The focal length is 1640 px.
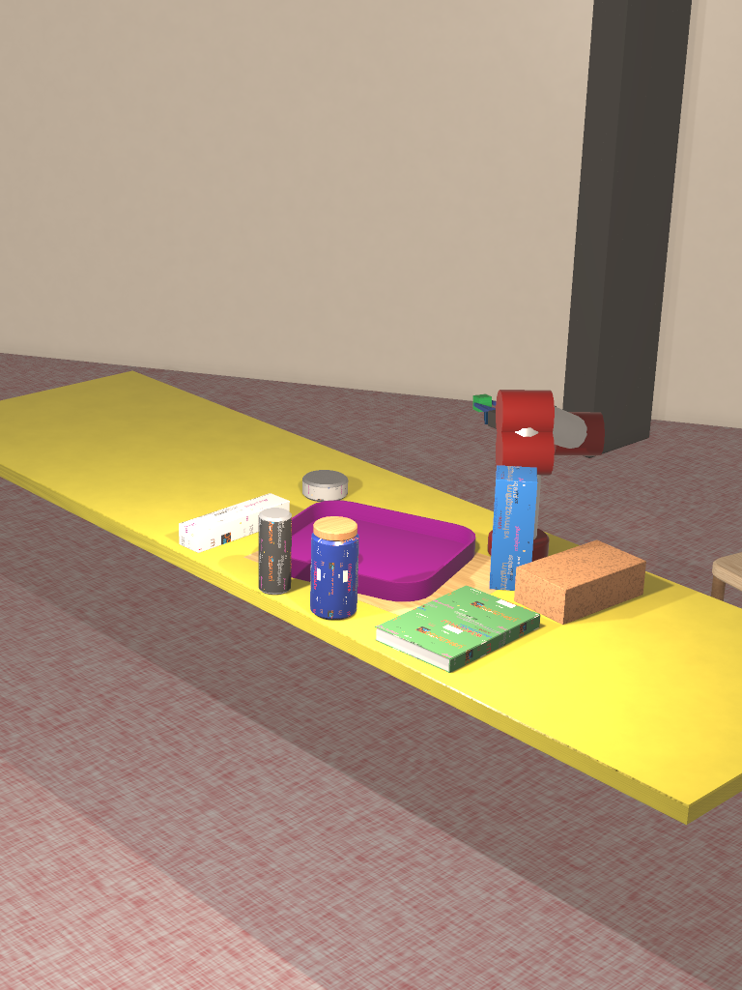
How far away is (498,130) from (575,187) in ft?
1.08

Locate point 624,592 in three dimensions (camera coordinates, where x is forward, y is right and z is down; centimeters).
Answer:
(265.7, 41.0, 15.7)

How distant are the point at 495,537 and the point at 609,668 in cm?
32.5

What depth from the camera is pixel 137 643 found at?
161.19 inches

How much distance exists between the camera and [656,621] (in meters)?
2.60

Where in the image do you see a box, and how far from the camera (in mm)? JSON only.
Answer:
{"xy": [512, 524], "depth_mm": 2649}

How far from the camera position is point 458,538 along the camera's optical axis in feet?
9.40

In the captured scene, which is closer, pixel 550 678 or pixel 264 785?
pixel 550 678

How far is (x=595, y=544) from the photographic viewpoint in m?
2.73

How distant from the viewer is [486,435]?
5.63 m

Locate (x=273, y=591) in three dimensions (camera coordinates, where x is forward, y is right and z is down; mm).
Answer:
(2642, -156, 155)

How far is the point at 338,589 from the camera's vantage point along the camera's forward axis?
254.4cm

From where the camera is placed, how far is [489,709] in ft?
7.63

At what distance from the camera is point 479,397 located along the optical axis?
3225mm

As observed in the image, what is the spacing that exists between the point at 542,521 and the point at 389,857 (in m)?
1.84

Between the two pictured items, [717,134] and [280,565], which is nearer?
[280,565]

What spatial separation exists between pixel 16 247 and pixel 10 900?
3.60m

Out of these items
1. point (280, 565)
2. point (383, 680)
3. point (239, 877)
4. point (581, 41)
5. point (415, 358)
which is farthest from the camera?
point (415, 358)
